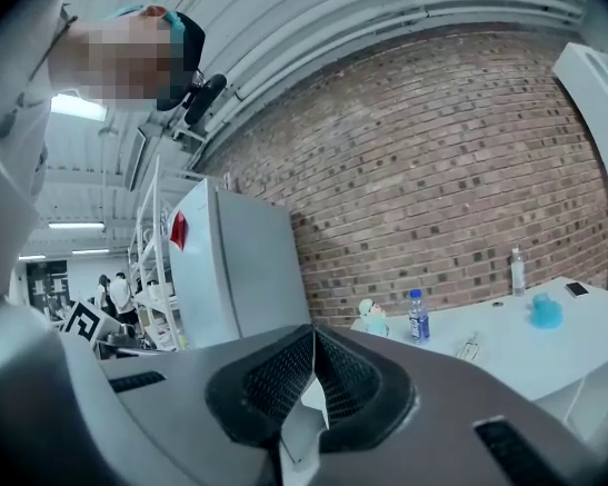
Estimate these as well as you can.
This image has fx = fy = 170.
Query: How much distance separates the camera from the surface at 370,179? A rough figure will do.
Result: The surface at 370,179 sits about 83cm away.
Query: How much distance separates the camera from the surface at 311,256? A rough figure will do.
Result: The surface at 311,256 sits about 104cm away.
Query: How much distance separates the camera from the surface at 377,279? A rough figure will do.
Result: The surface at 377,279 sits about 83cm away.
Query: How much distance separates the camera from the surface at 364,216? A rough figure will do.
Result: The surface at 364,216 sits about 86cm away.
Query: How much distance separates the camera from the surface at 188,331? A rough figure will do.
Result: The surface at 188,331 sits about 74cm away.
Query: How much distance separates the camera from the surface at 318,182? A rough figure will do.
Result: The surface at 318,182 sits about 100cm away.
